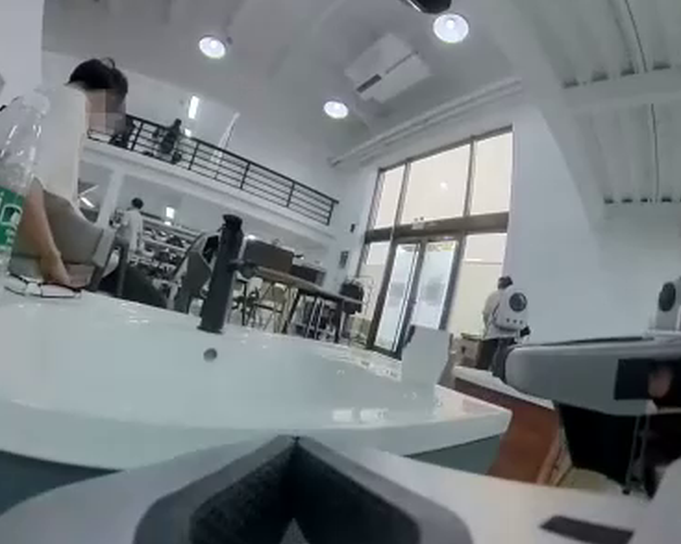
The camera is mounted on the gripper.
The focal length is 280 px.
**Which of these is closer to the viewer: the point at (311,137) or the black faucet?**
The black faucet.

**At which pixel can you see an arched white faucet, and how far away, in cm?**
I'd need a view that shows the arched white faucet, and this one doesn't.

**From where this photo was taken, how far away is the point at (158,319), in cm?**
About 35.4 cm.

